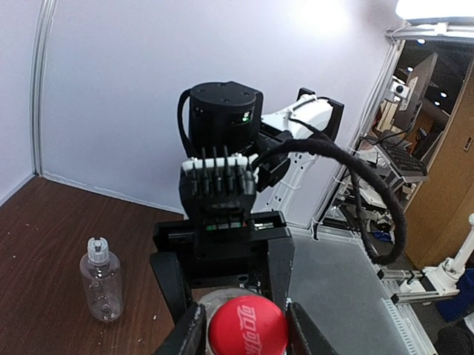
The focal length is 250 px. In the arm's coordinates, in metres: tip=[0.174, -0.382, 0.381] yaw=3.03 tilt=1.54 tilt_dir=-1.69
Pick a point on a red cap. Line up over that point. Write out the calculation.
Red cap: pixel (249, 325)
Where the gripper would land: (246, 313)
Gap right in the image ≈ -0.001 m
Gap up in the image ≈ -0.011 m
Image right, in the arm's axes = (cos(yaw), sin(yaw)) = (cos(3.03), sin(3.03)) = (-0.994, 0.111)
Image up, in the arm's axes = (-sin(yaw), cos(yaw)) = (-0.111, -0.994)
Move = gap right × image right + gap up × image up = -0.001 × (-0.994, 0.111) + (-0.011) × (-0.111, -0.994) = (0.002, 0.011) m
Goal = tip + move = (0.174, -0.382) + (0.002, 0.011) = (0.176, -0.371) m
Length of the move = √(0.002² + 0.011²) = 0.011 m
Lined up to begin with (within 0.02 m)? 0.011 < 0.02, so yes
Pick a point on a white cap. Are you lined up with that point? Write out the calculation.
White cap: pixel (98, 247)
Where the gripper would land: (246, 313)
Gap right in the image ≈ -0.172 m
Gap up in the image ≈ 0.178 m
Image right, in the arm's axes = (cos(yaw), sin(yaw)) = (cos(3.03), sin(3.03)) = (-0.994, 0.111)
Image up, in the arm's axes = (-sin(yaw), cos(yaw)) = (-0.111, -0.994)
Move = gap right × image right + gap up × image up = -0.172 × (-0.994, 0.111) + 0.178 × (-0.111, -0.994) = (0.151, -0.196) m
Goal = tip + move = (0.174, -0.382) + (0.151, -0.196) = (0.325, -0.578) m
Length of the move = √(0.151² + (-0.196)²) = 0.247 m
Lined up (within 0.02 m)? 0.247 ≥ 0.02, so no
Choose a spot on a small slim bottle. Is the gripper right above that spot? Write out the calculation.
Small slim bottle: pixel (99, 264)
Where the gripper would land: (246, 313)
Gap right in the image ≈ -0.166 m
Gap up in the image ≈ 0.167 m
Image right, in the arm's axes = (cos(yaw), sin(yaw)) = (cos(3.03), sin(3.03)) = (-0.994, 0.111)
Image up, in the arm's axes = (-sin(yaw), cos(yaw)) = (-0.111, -0.994)
Move = gap right × image right + gap up × image up = -0.166 × (-0.994, 0.111) + 0.167 × (-0.111, -0.994) = (0.146, -0.184) m
Goal = tip + move = (0.174, -0.382) + (0.146, -0.184) = (0.320, -0.566) m
Length of the move = √(0.146² + (-0.184)²) = 0.235 m
Lined up (within 0.02 m)? 0.235 ≥ 0.02, so no
